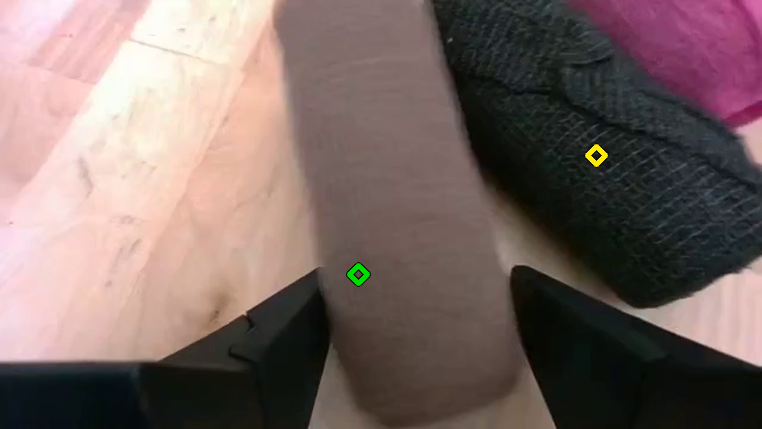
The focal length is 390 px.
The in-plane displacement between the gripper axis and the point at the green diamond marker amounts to 16 mm left and 12 mm up.
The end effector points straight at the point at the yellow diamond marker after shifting 40 mm right and 37 mm up.
